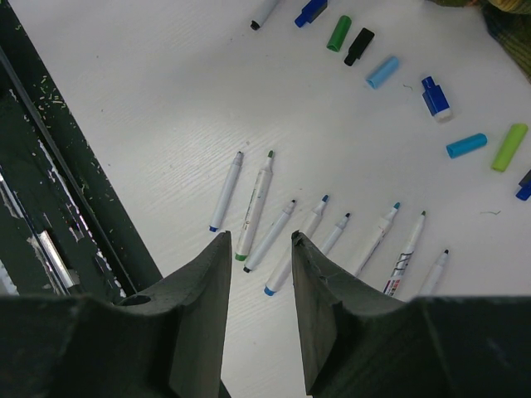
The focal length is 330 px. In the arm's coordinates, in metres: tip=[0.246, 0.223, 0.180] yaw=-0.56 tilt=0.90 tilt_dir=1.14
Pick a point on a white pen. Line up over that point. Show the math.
White pen: at (264, 177)
Going straight down, the gripper lands at: (289, 218)
Gap right in the image ≈ -0.024 m
Gap up in the image ≈ 0.038 m
Image right, in the arm's axes = (cos(yaw), sin(yaw)) = (cos(-0.56), sin(-0.56)) = (0.847, -0.531)
Image up, in the arm's axes = (-sin(yaw), cos(yaw)) = (0.531, 0.847)
Move = gap right × image right + gap up × image up = -0.024 × (0.847, -0.531) + 0.038 × (0.531, 0.847) = (0.000, 0.045) m
Goal = tip + move = (0.246, 0.223) + (0.000, 0.045) = (0.246, 0.268) m
Length of the move = √(0.000² + 0.045²) = 0.045 m
Lined up before the move (within 0.02 m)? 0.045 ≥ 0.02, so no
